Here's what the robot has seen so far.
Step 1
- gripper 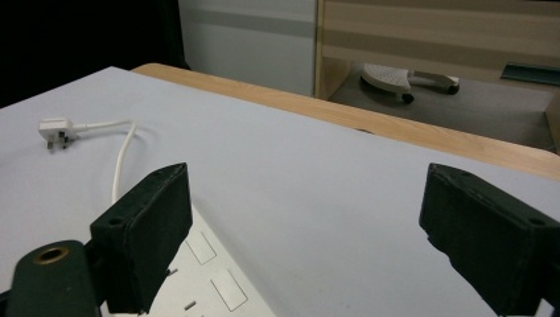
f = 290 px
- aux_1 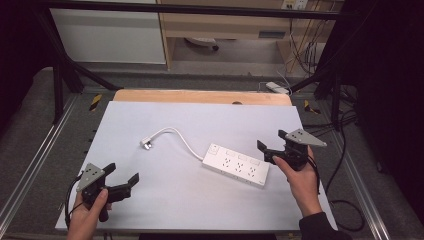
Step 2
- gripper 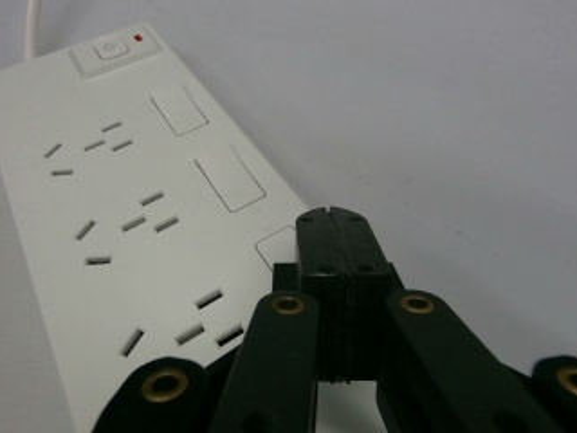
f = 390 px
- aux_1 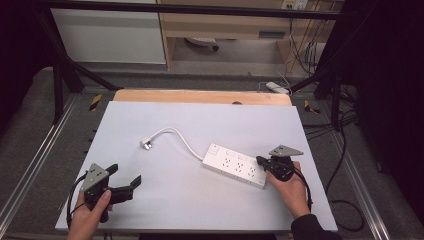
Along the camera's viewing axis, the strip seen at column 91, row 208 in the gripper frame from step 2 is 13.3 centimetres out.
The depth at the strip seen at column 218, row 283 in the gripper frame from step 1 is 20.5 centimetres.
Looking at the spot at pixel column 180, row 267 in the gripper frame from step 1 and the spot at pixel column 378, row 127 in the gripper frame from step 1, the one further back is the spot at pixel column 378, row 127 in the gripper frame from step 1.
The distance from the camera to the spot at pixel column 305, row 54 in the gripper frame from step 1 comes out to 144.5 centimetres.
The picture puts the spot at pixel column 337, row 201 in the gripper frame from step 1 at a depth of 29.5 centimetres.
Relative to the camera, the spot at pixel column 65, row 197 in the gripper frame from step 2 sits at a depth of 13.6 centimetres.
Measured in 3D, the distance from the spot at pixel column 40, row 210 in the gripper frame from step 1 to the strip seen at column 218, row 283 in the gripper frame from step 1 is 22.9 centimetres.
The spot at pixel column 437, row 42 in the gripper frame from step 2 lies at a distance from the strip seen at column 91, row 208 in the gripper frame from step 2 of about 20.1 centimetres.
